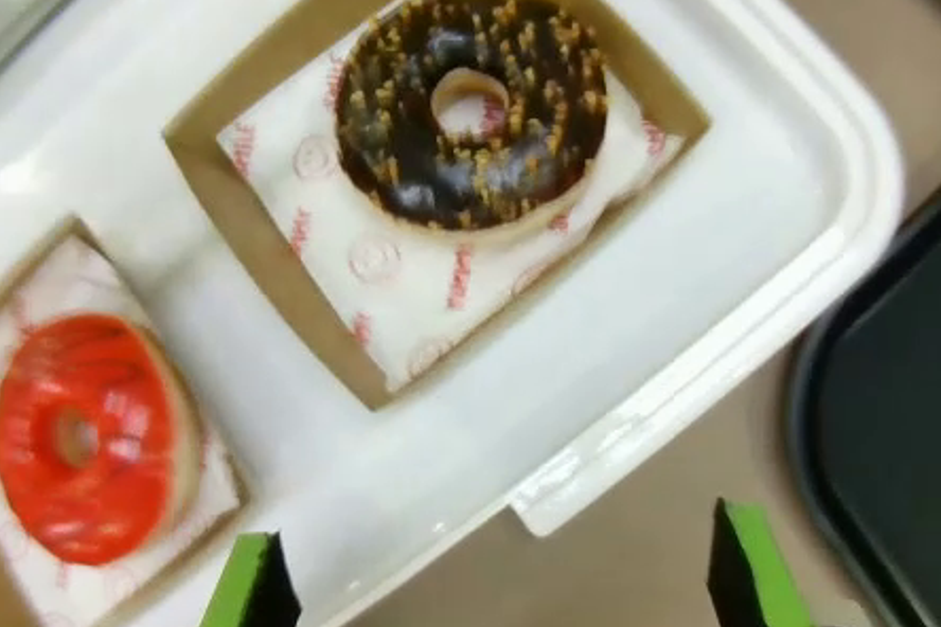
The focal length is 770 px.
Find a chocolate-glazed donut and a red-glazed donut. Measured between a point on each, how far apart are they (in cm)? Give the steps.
Chocolate-glazed donut: pixel (505, 41), depth ≈ 24.4 cm
Red-glazed donut: pixel (94, 422), depth ≈ 25.1 cm
Offset across the image ≈ 19.3 cm
Depth offset = 25.1 - 24.4 = 0.7 cm
Total distance = sqrt(offset across the image^2 + depth offset^2) = sqrt(19.3^2 + 0.7^2) = 19.3 cm
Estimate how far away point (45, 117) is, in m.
0.318
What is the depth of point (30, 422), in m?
0.257
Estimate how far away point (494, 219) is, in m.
0.240
